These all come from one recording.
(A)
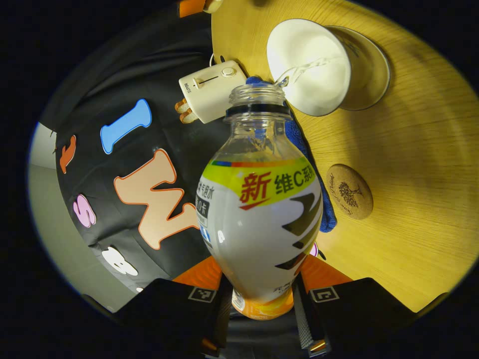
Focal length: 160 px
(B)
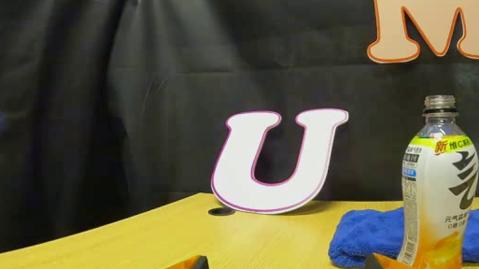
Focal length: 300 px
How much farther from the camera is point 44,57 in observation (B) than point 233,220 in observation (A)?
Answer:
531 mm.
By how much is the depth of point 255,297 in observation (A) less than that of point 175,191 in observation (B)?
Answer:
682 mm.
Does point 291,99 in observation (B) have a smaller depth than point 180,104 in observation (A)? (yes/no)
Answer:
No.
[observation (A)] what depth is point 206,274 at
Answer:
88 mm.
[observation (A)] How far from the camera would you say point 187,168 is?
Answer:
534 mm.
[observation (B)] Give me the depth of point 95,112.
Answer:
700 mm.
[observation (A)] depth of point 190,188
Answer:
533 mm.
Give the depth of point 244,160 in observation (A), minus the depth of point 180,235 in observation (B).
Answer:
-385 mm.
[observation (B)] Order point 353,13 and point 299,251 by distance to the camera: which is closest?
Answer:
Point 299,251.
